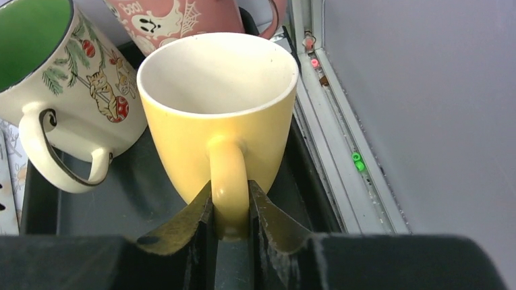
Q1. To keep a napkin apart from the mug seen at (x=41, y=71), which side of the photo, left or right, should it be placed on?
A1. right

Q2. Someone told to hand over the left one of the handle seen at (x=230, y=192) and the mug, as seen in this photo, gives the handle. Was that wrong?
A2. yes

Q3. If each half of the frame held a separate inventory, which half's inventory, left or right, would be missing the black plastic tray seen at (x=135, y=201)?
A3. right

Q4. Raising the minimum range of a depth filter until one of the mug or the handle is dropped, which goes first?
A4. the handle

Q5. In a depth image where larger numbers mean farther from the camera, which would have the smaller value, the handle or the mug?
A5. the handle

